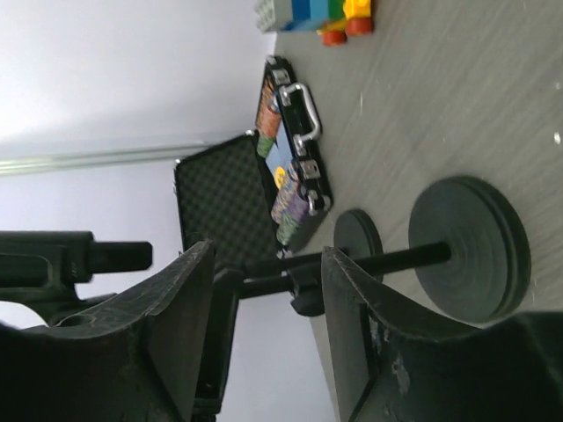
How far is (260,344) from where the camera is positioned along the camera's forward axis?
2.491 ft

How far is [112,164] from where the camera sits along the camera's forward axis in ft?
2.946

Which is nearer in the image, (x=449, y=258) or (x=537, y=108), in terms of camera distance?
(x=537, y=108)

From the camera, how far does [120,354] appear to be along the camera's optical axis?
60 mm

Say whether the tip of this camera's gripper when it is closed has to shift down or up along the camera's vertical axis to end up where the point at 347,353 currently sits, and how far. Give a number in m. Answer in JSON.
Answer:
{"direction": "down", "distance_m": 0.018}

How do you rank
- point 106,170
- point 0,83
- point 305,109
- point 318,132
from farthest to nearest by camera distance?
point 106,170 > point 0,83 > point 305,109 > point 318,132

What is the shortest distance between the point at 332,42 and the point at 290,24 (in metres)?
0.070

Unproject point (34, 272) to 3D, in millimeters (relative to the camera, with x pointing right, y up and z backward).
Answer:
(-135, -34, -204)

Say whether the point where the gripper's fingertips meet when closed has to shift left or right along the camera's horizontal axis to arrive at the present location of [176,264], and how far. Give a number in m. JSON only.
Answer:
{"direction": "left", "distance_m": 0.027}

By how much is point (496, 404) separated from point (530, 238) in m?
0.250

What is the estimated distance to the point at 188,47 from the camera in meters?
0.724

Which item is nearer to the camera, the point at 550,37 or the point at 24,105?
the point at 550,37

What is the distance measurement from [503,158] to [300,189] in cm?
32.2

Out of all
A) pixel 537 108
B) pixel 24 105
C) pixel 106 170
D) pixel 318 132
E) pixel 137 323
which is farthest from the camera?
pixel 106 170

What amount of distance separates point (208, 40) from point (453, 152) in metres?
0.573

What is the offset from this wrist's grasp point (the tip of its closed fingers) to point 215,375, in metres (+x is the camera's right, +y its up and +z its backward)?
(-0.034, -0.085, -0.085)

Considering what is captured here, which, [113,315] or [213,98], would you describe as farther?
[213,98]

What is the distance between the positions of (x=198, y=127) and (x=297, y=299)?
76.0 cm

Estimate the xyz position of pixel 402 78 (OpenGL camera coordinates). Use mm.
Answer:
(112, 123, -355)

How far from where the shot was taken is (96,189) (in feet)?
2.829

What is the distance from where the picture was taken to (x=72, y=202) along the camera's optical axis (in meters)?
0.839

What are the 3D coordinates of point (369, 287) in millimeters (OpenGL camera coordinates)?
(23, -20, -100)

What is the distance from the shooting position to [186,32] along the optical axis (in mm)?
696

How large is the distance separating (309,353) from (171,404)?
2.359 feet

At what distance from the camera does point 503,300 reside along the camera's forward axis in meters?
0.257

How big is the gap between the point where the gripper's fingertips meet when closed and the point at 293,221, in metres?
0.470

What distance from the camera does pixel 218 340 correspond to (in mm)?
238
